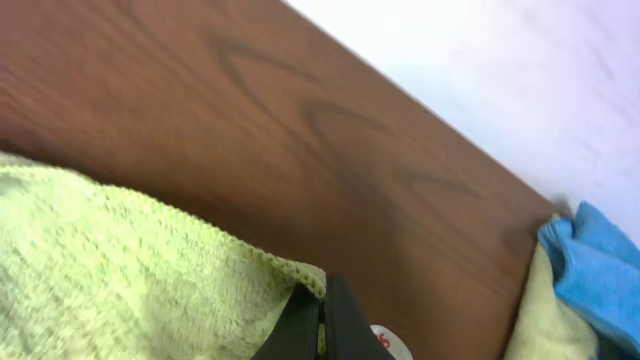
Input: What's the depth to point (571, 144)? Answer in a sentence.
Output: It's 0.351 m away.
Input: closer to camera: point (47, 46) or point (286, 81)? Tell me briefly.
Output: Point (47, 46), I think.
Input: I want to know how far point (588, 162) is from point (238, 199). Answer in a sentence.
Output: I'd say 0.384 m.
